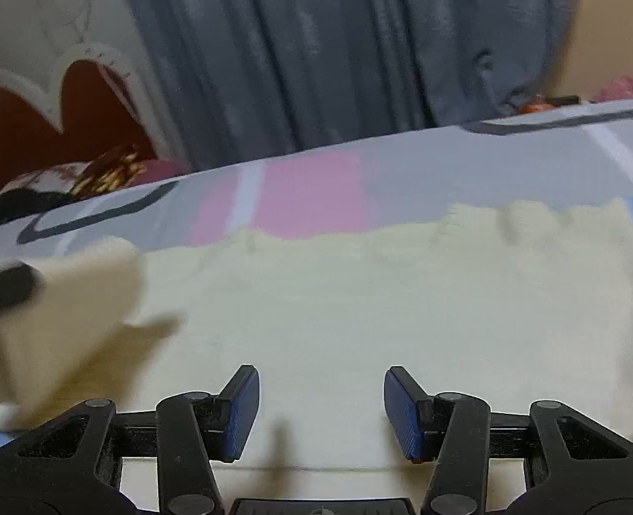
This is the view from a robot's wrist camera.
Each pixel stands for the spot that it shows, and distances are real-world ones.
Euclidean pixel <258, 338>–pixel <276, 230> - 0.113 m
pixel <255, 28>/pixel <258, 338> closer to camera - pixel <258, 338>
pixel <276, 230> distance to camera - 0.346 m
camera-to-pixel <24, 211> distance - 0.931 m
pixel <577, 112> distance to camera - 0.374 m
